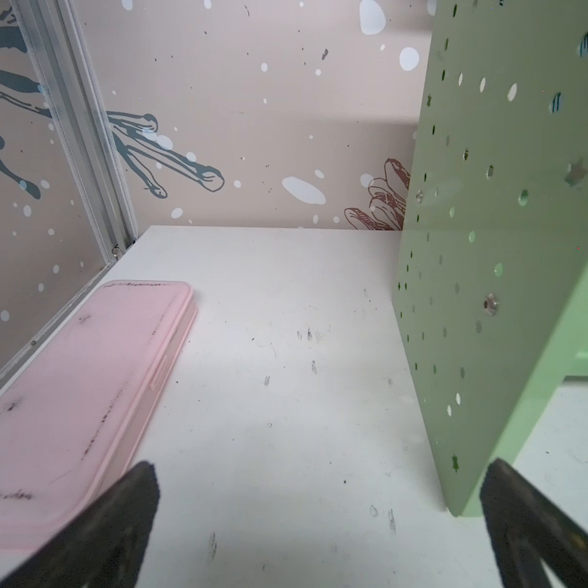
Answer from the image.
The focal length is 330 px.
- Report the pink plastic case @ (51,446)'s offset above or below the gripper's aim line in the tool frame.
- You'd move 7.2 cm down.
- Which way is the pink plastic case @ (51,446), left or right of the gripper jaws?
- Confirmed: left.
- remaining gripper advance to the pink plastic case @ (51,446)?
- Roughly 7.0 cm.
